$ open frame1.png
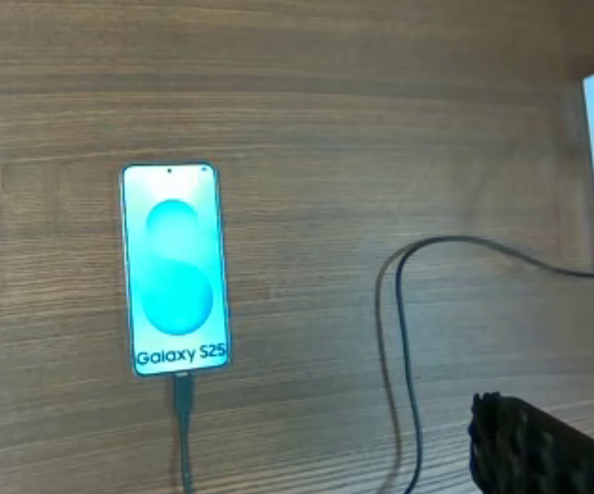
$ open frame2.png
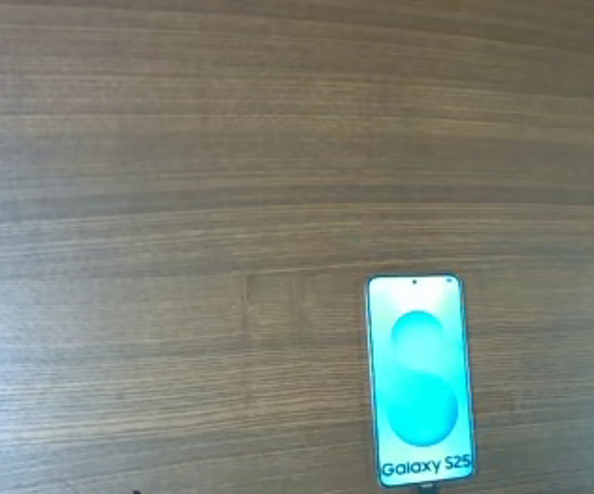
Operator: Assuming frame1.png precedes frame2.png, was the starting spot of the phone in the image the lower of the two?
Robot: no
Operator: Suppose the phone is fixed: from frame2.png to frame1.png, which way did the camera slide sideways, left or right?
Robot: right
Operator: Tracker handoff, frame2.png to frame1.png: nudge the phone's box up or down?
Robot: up
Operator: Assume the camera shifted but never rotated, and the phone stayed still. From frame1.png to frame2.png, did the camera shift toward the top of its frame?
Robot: yes
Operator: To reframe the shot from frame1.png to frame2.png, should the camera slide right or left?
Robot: left
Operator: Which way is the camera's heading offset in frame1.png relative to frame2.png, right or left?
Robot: right
